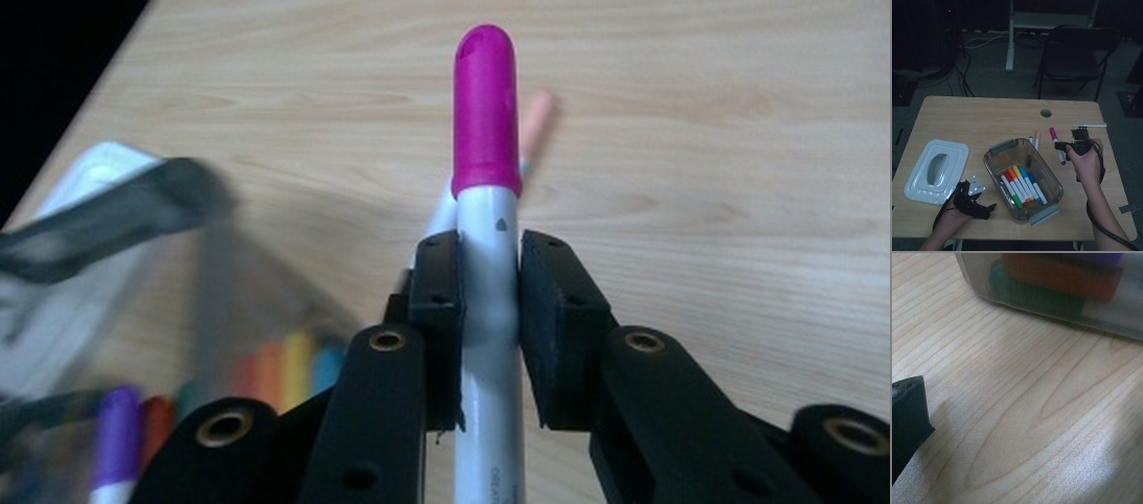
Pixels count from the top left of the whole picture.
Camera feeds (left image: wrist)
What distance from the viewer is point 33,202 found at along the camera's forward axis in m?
0.45

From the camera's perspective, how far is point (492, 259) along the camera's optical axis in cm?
9.7

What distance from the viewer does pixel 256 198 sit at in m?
0.33

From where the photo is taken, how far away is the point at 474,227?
9.9 centimetres

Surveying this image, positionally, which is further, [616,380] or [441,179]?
[441,179]

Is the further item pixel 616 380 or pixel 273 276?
pixel 273 276

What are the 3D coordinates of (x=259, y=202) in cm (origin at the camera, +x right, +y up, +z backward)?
(-13.3, 3.5, -32.8)

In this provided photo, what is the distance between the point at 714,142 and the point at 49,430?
409mm

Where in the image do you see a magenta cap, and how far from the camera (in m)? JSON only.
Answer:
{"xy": [484, 116], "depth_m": 0.106}

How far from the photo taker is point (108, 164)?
409mm

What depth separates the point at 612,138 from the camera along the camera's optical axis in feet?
0.80

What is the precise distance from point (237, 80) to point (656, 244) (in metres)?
0.37

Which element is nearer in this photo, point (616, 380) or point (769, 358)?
point (616, 380)

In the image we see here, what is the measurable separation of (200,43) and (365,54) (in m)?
0.22

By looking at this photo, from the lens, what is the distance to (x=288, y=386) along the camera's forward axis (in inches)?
9.22

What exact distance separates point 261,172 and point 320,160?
5.3 cm

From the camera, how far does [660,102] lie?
243 mm

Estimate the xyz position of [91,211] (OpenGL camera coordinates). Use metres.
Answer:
(-0.139, 0.016, -0.178)
